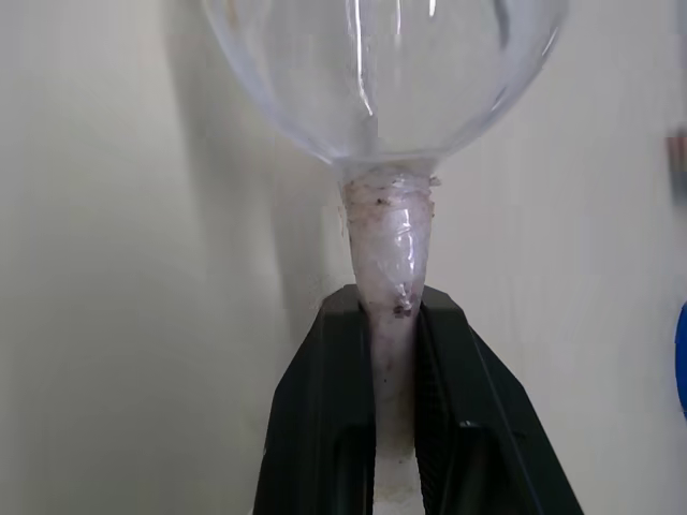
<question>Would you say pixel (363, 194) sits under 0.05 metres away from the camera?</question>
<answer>no</answer>
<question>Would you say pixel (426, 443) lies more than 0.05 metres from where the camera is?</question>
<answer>yes</answer>
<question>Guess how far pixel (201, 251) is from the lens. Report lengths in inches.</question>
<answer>The depth is 4.1 inches.</answer>
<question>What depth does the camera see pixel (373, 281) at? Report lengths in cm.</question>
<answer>About 7.5 centimetres from the camera.</answer>
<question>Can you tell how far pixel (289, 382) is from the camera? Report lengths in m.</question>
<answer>0.066 metres or so.</answer>
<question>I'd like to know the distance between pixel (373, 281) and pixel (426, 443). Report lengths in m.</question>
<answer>approx 0.029 metres</answer>
